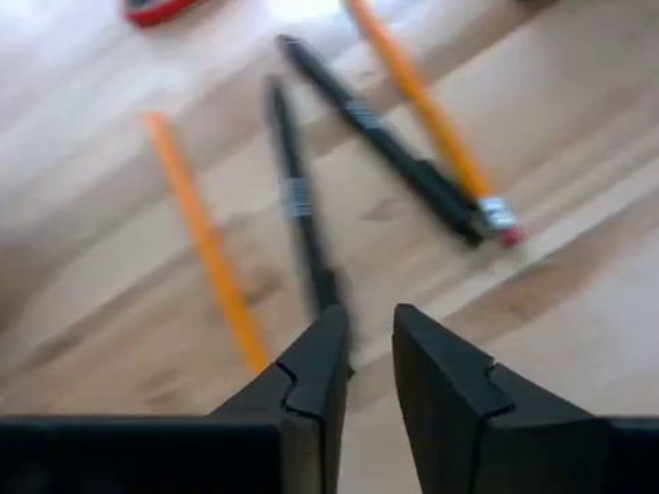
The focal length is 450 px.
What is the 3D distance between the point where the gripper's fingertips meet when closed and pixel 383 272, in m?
0.07

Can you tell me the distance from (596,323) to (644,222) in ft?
0.13

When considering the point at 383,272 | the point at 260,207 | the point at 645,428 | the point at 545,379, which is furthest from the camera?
the point at 260,207

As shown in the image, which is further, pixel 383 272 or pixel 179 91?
pixel 179 91

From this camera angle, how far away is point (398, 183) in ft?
0.60

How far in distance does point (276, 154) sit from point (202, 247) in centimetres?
5.5

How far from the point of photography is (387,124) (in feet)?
0.64

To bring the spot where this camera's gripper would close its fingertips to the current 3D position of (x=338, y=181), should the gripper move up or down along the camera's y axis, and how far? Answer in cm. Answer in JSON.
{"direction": "up", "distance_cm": 4.8}

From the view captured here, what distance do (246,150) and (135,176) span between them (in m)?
0.06

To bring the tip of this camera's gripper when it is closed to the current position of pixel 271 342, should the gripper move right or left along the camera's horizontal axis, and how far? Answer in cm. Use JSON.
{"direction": "left", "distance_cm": 3.5}

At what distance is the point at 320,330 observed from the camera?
0.288 feet

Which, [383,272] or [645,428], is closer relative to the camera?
[645,428]

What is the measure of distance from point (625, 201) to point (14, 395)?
27.2 cm

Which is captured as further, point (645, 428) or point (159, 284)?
point (159, 284)

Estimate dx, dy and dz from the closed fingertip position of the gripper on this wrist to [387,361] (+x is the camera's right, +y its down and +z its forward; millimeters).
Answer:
(9, 22, 52)

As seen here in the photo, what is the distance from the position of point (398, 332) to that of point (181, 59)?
0.22m

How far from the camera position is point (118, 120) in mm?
248

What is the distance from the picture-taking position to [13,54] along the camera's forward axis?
301mm

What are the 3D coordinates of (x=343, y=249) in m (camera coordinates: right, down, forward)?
(0.006, 0.001, 0.182)

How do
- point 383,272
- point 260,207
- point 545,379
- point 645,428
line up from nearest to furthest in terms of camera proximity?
1. point 645,428
2. point 545,379
3. point 383,272
4. point 260,207

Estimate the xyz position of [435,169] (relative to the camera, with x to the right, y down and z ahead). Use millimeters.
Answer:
(42, -31, 177)

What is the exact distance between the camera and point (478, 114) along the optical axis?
0.18m

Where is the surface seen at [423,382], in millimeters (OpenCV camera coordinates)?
(17, 25, 81)

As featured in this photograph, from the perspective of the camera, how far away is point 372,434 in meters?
0.15

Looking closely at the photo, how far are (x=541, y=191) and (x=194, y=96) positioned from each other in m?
0.18

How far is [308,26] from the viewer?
22.8 centimetres

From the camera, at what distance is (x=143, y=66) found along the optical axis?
256 mm
